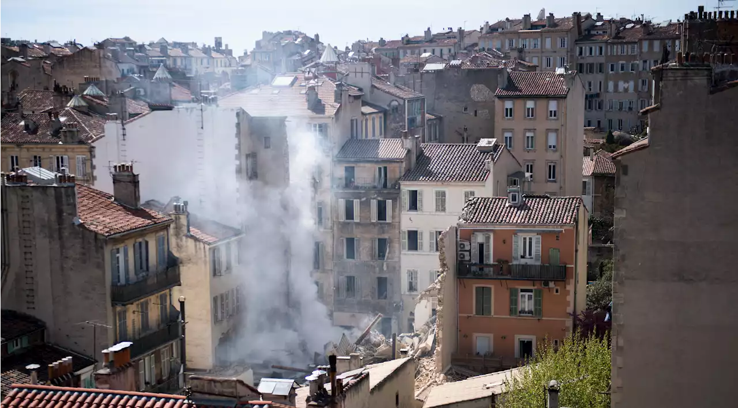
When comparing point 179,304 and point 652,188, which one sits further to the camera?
point 179,304

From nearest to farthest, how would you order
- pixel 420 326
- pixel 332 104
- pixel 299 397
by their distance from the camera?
pixel 299 397 → pixel 420 326 → pixel 332 104

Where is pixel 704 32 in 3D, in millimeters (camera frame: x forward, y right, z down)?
(22594, 7388, -3774)

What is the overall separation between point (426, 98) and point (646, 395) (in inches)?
2187

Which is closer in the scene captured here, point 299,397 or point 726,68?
point 726,68

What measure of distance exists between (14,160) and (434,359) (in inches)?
1088

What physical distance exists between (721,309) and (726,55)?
16.5 ft

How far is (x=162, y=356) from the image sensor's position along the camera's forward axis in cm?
3419

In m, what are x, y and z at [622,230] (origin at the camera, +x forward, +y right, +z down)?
(19.81, 4.89, 0.52)

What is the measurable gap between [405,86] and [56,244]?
46.8m

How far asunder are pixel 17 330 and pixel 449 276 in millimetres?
15757

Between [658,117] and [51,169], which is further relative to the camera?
[51,169]

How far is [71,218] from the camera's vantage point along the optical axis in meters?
31.5

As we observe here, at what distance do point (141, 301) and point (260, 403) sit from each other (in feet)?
54.0

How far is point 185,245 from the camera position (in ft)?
137

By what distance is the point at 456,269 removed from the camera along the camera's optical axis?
129 feet

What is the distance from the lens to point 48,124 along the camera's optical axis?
55.0 meters

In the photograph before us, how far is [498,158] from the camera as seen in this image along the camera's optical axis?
172ft

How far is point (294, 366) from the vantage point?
46.8m

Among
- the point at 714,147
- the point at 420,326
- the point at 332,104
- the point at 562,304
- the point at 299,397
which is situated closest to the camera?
the point at 714,147

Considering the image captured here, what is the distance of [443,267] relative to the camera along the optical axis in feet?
124

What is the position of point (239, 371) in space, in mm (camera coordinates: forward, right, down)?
(40219, -5069, 6559)

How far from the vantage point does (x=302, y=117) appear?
56.1m
